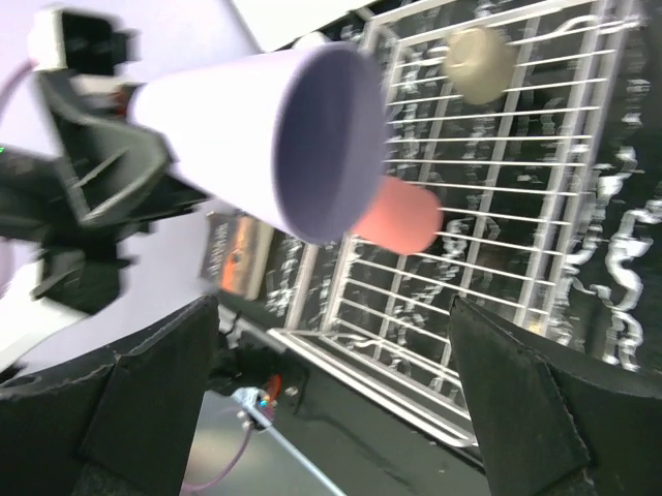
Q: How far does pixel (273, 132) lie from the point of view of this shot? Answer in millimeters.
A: ~149 millimeters
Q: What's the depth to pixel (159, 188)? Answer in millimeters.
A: ~274 millimeters
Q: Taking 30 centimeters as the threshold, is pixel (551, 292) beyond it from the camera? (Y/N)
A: Y
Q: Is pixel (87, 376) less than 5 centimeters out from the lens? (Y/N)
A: N
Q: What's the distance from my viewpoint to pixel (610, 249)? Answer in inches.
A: ~14.0 inches
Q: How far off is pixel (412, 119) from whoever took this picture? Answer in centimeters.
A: ~55.7 centimeters
